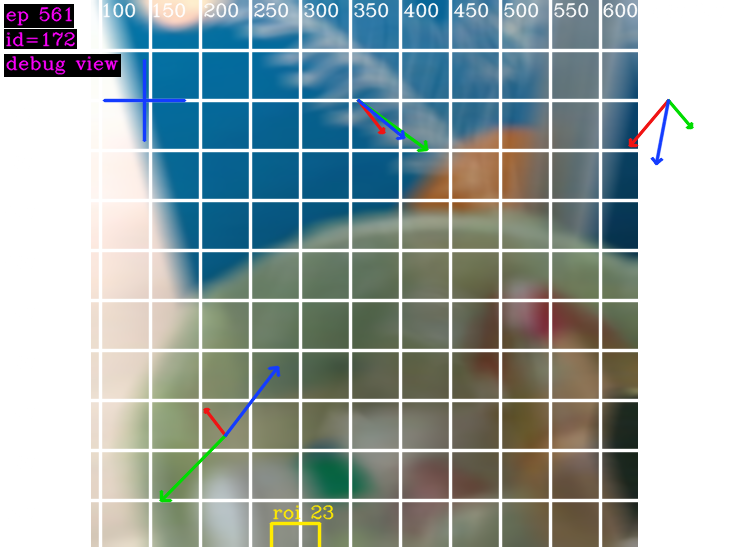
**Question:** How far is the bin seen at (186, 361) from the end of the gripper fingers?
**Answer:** 0.168 m from the fingertips.

